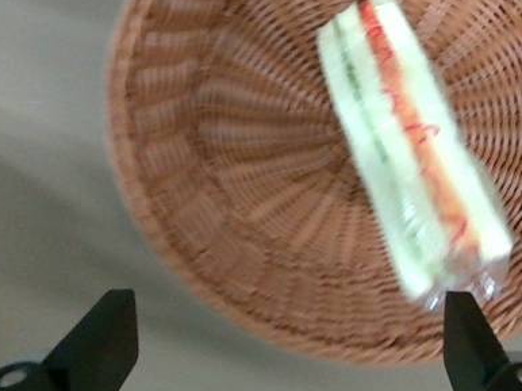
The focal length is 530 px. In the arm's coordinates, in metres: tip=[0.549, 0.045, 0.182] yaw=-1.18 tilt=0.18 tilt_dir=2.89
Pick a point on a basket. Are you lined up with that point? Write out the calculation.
Basket: at (241, 187)
Where the gripper would land: (341, 133)
Offset right in the picture ≈ -0.066 m
Offset up in the picture ≈ -0.040 m
Picture right, in the arm's axes = (cos(yaw), sin(yaw)) = (cos(-1.18), sin(-1.18)) = (0.381, -0.925)
Picture up, in the arm's axes = (-sin(yaw), cos(yaw)) = (0.925, 0.381)
Move = offset right × picture right + offset up × picture up = -0.066 × (0.381, -0.925) + (-0.040) × (0.925, 0.381) = (-0.062, 0.046) m
New position = tip + move = (0.549, 0.045) + (-0.062, 0.046) = (0.487, 0.091) m
Length of the move = √((-0.062)² + 0.046²) = 0.077 m
Lined up (within 0.02 m)? 0.077 ≥ 0.02, so no
